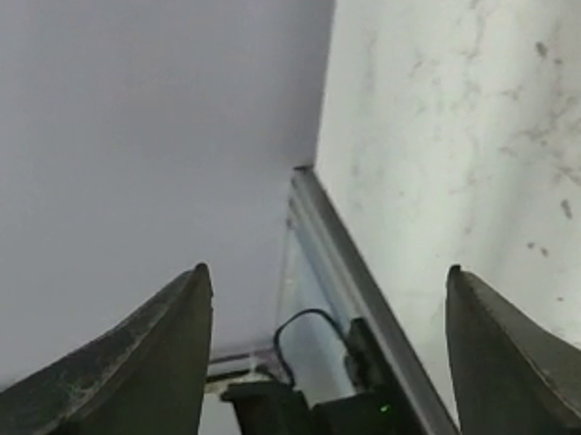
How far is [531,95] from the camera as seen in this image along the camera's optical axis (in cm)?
39.6

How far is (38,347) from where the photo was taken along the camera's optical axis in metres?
0.876

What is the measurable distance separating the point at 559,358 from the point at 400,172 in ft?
1.565

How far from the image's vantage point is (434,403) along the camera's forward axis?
0.561m

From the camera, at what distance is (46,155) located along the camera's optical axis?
0.726 metres

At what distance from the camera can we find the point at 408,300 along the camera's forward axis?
0.586m

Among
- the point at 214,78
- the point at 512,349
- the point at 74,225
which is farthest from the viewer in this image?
the point at 74,225

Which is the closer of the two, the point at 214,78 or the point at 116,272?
the point at 214,78

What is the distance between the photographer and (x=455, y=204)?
0.491 m

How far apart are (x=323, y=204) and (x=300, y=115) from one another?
0.100 m

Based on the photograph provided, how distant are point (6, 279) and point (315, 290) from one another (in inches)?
12.91

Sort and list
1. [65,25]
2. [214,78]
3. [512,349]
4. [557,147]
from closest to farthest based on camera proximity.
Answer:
1. [512,349]
2. [557,147]
3. [65,25]
4. [214,78]

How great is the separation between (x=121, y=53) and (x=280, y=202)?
0.258m

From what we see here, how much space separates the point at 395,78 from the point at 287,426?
0.912 ft

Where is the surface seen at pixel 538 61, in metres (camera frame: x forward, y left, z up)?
(0.384, -0.133, 0.084)

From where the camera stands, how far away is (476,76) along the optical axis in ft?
1.465

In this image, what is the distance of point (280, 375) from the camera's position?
93.4 cm

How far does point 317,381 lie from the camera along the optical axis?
0.834 meters

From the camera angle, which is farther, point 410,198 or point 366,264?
point 366,264

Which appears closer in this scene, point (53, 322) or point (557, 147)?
point (557, 147)

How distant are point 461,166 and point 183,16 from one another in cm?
32.7

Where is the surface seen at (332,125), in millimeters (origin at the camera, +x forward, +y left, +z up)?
(699, -41, 88)

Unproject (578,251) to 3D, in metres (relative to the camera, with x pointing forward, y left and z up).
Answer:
(0.374, -0.149, -0.018)
